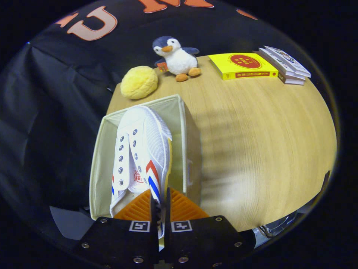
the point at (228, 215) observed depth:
219 mm
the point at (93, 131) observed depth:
808 mm
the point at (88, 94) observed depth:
679 mm
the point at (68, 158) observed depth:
570 mm
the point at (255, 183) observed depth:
234 mm
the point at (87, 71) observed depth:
578 mm
